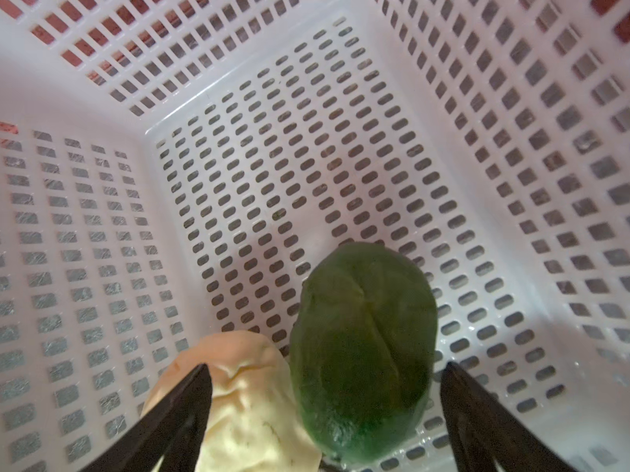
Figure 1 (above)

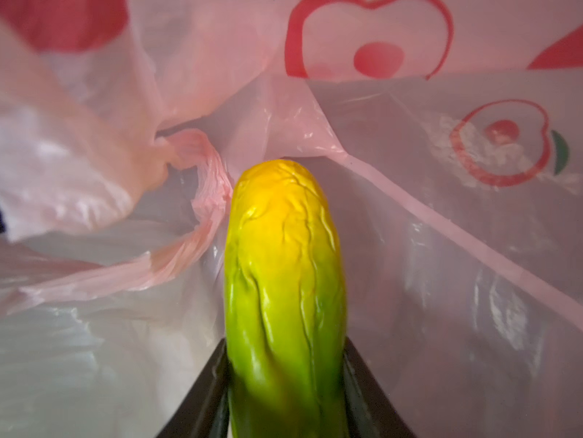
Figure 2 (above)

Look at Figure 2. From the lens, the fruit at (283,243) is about 8.0 cm away.
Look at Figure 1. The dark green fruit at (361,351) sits 9.5 cm from the camera.
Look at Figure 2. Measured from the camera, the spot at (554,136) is 20.9 cm away.
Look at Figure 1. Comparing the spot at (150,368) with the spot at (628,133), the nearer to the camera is the spot at (628,133).
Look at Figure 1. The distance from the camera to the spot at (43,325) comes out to 12.2 cm.
